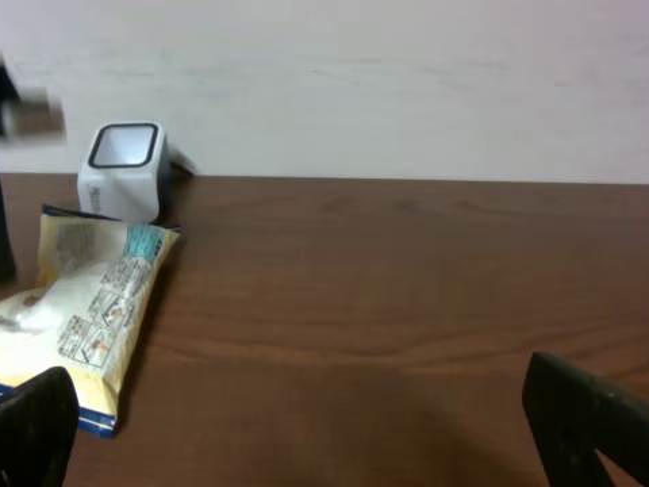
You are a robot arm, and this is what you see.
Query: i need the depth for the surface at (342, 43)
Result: 52 centimeters.
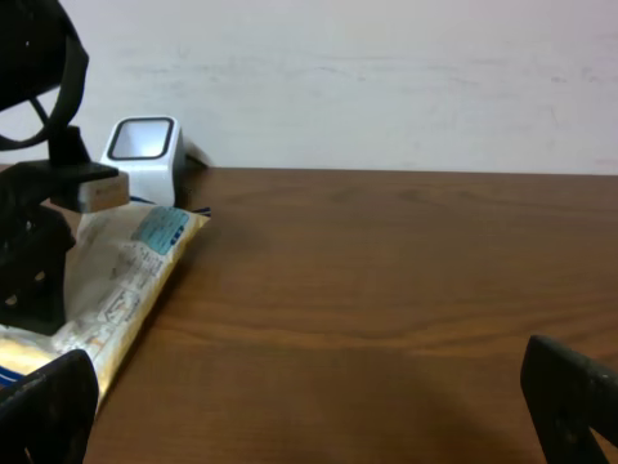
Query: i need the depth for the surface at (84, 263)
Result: 34 centimeters.
